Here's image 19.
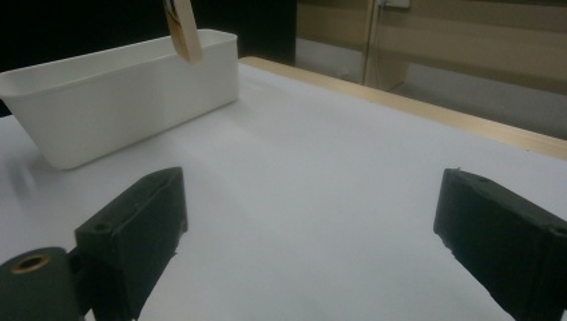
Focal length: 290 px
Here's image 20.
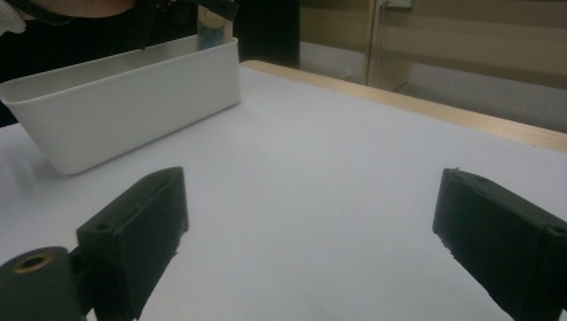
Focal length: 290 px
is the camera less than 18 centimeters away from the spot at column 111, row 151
No.
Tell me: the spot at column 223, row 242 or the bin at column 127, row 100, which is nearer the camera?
The spot at column 223, row 242.
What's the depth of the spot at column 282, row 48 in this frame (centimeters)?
~145.6 centimeters.
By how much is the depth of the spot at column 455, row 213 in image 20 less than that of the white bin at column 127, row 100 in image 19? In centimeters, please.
24.5 centimeters.
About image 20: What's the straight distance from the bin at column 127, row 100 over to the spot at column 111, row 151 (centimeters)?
~6.4 centimeters.
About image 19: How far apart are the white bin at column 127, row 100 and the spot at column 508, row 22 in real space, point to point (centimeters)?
~153.7 centimeters.
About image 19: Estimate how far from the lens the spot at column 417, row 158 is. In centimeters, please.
~32.2 centimeters.
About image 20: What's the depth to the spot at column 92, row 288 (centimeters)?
~6.0 centimeters.
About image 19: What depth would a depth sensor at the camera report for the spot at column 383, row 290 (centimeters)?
~20.0 centimeters.
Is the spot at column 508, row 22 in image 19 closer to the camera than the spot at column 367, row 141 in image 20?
No.
